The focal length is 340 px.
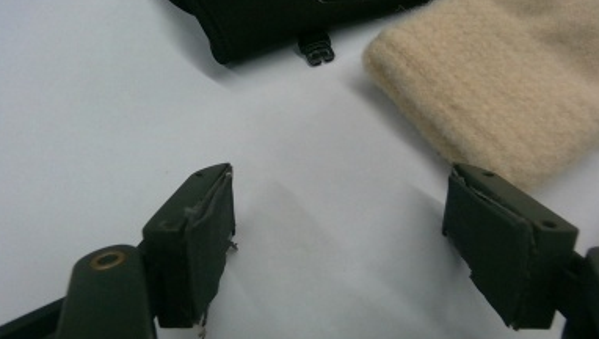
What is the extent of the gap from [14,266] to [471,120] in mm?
148

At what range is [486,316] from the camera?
9.5 cm

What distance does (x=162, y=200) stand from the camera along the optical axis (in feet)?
0.380

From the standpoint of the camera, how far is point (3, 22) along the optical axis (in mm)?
165

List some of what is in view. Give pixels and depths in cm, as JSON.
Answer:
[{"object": "cream gloves", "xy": [521, 80], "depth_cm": 11.0}]

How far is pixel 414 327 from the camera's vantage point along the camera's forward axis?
0.094 meters

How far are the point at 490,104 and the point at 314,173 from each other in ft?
0.203

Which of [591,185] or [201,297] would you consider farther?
[591,185]

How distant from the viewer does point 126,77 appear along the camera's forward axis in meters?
0.144

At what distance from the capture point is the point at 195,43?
0.153 meters

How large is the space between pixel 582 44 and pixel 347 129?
88mm

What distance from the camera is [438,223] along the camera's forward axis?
109 millimetres

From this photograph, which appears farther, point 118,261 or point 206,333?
point 206,333

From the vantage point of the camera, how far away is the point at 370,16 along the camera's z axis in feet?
0.509

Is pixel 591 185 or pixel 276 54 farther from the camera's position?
pixel 276 54

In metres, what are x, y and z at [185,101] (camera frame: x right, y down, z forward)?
(-0.045, -0.027, 0.137)

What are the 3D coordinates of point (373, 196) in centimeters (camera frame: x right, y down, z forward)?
(2.5, 0.9, 11.4)
